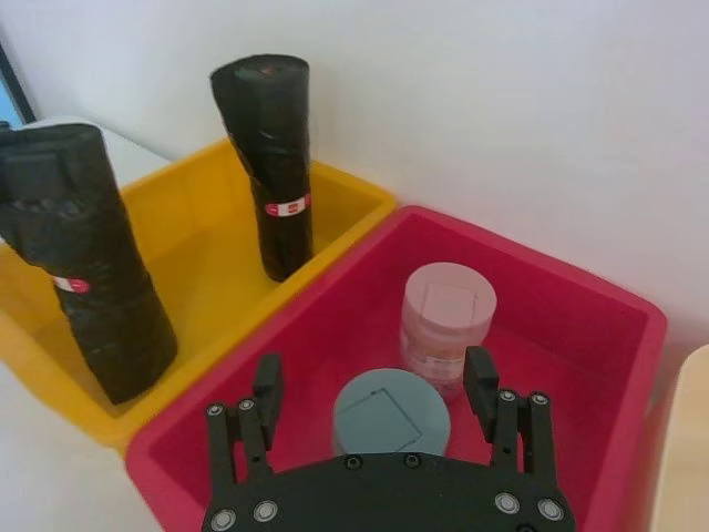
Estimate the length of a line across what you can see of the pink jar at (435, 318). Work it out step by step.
Physical size ≈ 4.9 cm
Edge pixels: (403, 300), (481, 344)
Size in the image = √((481 - 403)² + (344 - 300)²) = 90 px
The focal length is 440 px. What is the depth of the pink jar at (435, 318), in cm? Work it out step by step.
Depth = focal length · physical size / size in the image = 440 · 4.9 / 90 = 24.0 cm
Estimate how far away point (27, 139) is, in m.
0.190
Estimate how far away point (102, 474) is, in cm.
24.3
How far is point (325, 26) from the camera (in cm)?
29.3
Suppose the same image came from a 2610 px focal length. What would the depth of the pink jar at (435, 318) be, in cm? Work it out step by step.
Depth = focal length · physical size / size in the image = 2610 · 4.9 / 90 = 142.1 cm
